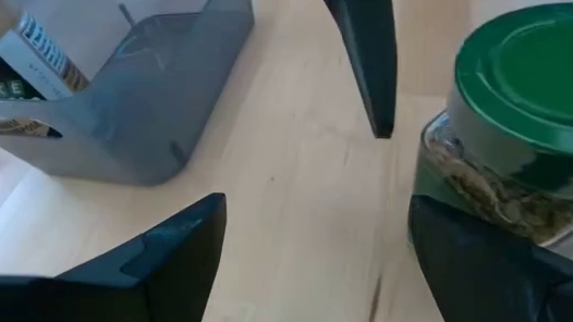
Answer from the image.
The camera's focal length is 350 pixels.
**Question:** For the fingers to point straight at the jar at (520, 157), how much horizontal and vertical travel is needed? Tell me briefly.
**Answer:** Approximately 4.3 centimetres right and 2.8 centimetres up.

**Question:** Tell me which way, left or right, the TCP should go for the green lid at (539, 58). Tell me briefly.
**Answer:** Right.

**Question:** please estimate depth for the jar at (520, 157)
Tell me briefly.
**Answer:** I'd say 7.6 centimetres.

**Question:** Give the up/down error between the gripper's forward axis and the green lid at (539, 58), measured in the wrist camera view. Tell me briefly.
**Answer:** Move 4.7 centimetres up.

